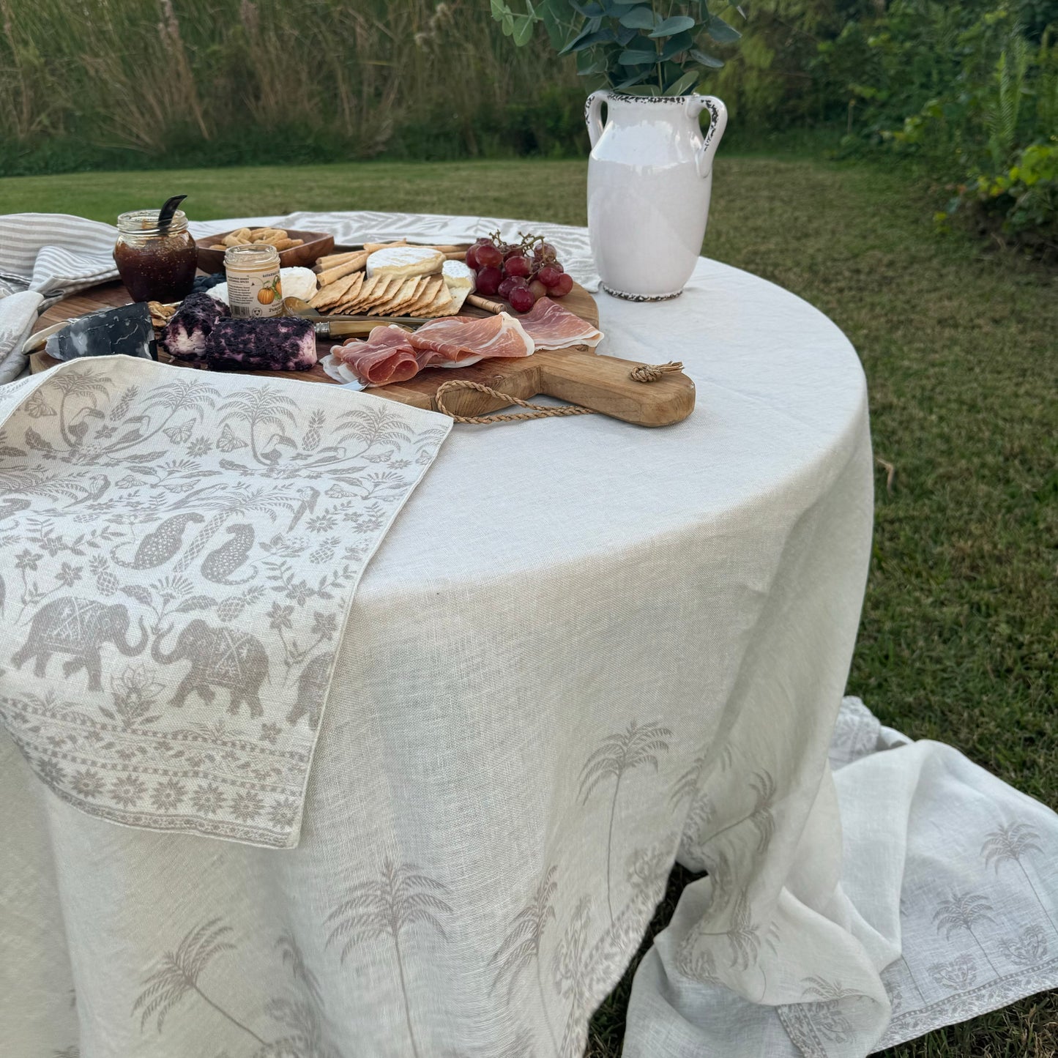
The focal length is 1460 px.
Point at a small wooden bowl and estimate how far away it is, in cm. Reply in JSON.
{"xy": [285, 256], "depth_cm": 156.2}
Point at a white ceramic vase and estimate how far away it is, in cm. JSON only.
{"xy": [649, 188], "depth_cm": 146.9}
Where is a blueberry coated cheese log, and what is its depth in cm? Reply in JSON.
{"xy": [261, 345], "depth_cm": 129.1}
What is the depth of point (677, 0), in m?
1.40
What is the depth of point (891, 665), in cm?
212.8
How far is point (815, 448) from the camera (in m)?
1.17
